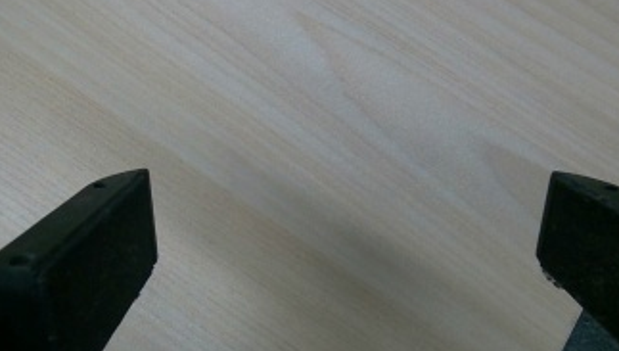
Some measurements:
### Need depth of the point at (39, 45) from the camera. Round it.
about 15 centimeters

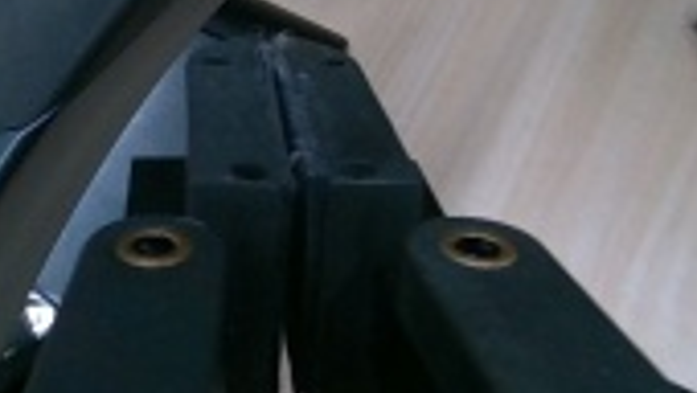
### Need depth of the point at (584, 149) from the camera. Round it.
about 22 centimeters

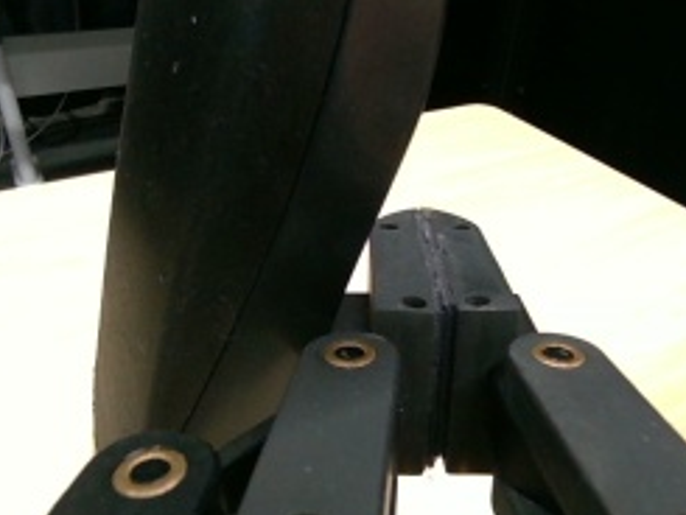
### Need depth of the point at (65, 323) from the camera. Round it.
about 35 centimeters

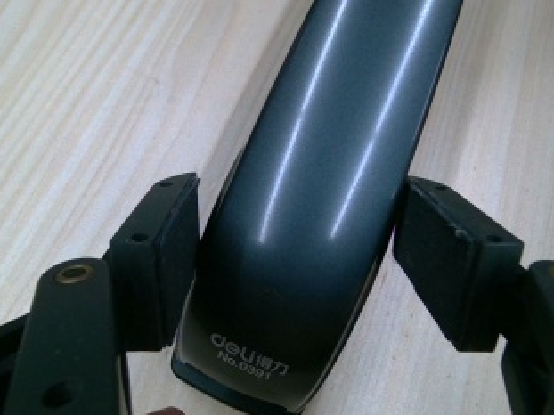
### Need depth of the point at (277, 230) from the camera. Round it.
about 9 centimeters

